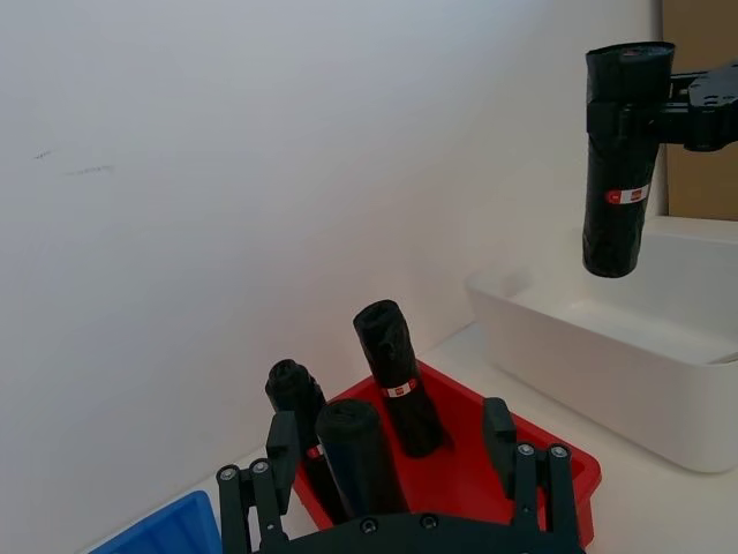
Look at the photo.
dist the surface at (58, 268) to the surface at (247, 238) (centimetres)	17.5
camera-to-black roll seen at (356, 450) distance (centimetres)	27.4
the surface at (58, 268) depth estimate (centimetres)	41.1
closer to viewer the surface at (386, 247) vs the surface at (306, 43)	surface at (306, 43)
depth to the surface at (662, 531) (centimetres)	32.6
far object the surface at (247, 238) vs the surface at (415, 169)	surface at (415, 169)
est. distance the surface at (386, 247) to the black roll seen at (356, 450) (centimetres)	33.4
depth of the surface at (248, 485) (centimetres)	15.1
